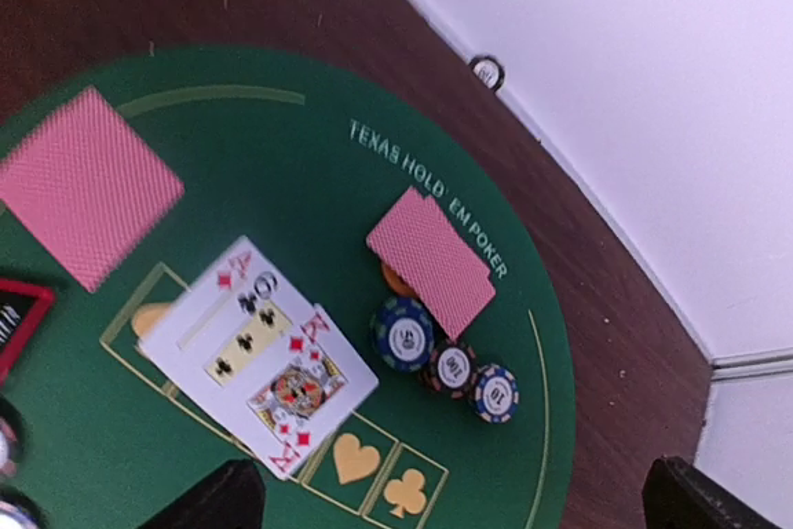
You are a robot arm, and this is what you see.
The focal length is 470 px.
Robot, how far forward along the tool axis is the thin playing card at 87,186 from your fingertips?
Around 133 mm.

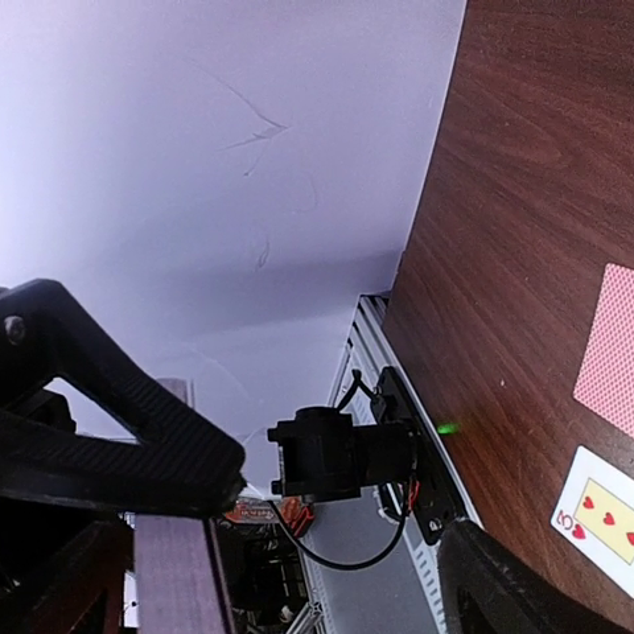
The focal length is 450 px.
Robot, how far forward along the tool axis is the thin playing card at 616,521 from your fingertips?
Around 64 mm.

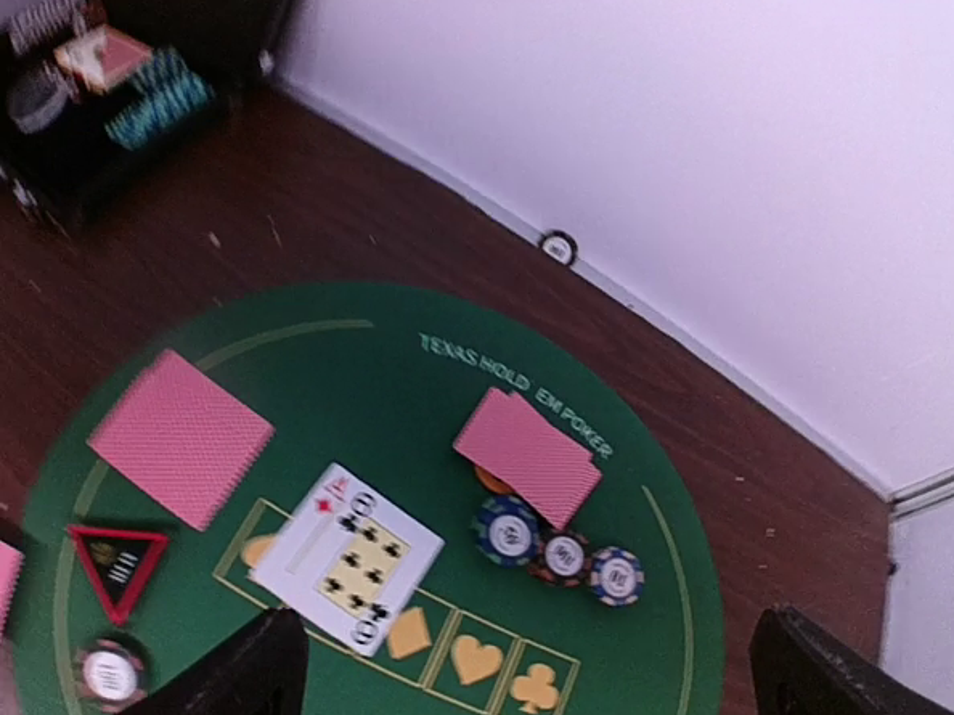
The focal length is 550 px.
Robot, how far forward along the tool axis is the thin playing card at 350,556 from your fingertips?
Around 161 mm.

